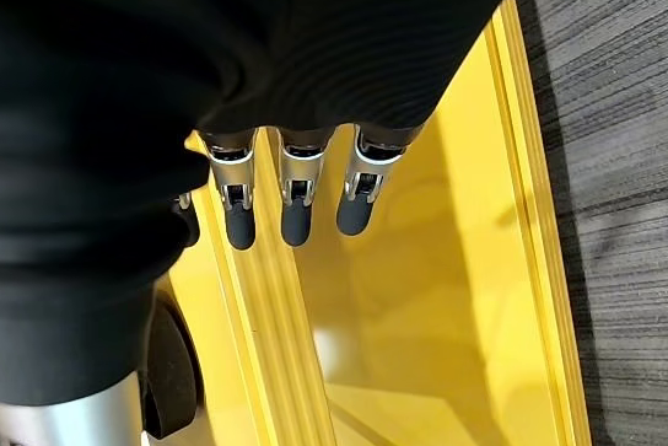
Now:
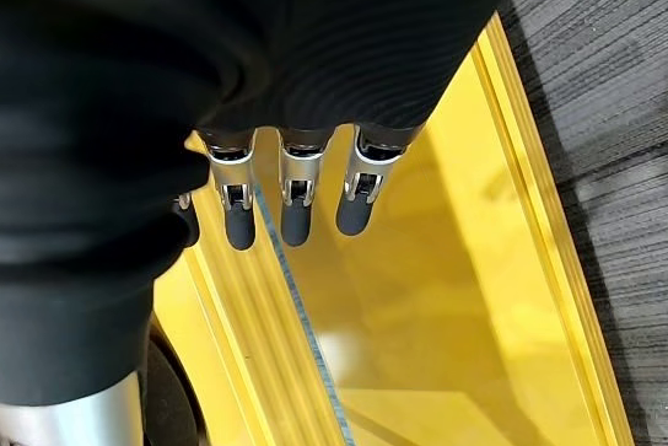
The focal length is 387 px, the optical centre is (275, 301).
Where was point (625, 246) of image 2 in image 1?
[614, 281]
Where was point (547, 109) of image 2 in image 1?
[560, 142]
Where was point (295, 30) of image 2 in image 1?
on the gripper
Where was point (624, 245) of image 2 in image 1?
[613, 279]
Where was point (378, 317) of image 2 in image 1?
[373, 319]
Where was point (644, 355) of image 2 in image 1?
[617, 386]
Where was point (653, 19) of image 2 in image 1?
out of view
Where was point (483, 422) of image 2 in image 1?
[457, 428]
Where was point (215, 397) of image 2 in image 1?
[219, 365]
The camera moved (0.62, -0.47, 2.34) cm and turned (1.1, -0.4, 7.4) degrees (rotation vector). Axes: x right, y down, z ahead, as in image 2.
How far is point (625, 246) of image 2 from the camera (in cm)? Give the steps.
Same point in image 1: (614, 281)
Lens distortion: small
With the camera's turn undone = (614, 281) rotated by (-1.1, 0.4, -7.4) degrees = (613, 244)
Shift in x = 613 - 625 = -12 px
Pixels from centre = 613 - 275 = 338 px
Depth = (focal length × move right - pixels from centre × move ahead) / shift = (387 × 0.62 - 338 × 2.34) / (-12) = (239.94 - 790.92) / (-12) = -550.98 / (-12) = 45.9 cm
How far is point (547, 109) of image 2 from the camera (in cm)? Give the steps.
Same point in image 1: (560, 142)
Lens distortion: small
With the camera's turn undone = (560, 142) rotated by (-1.1, 0.4, -7.4) degrees = (539, 115)
Shift in x = 539 - 547 = -8 px, too small to triangulate
Depth ≈ 47.5 cm
